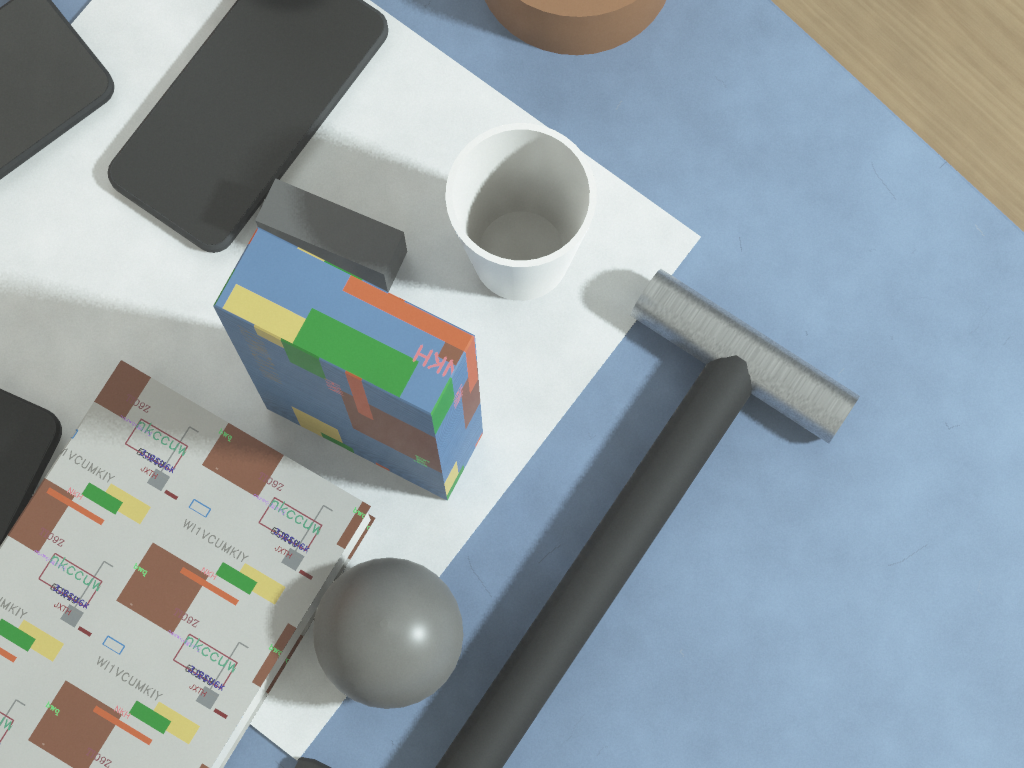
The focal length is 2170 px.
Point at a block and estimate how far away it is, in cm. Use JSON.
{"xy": [334, 233], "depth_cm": 100.9}
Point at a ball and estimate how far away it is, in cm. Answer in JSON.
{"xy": [388, 633], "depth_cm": 93.2}
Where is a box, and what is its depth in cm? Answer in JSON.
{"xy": [354, 362], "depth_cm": 83.6}
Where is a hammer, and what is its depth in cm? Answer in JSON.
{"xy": [648, 499], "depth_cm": 98.6}
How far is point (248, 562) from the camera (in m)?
0.97
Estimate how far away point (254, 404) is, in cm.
102.3
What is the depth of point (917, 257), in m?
1.04
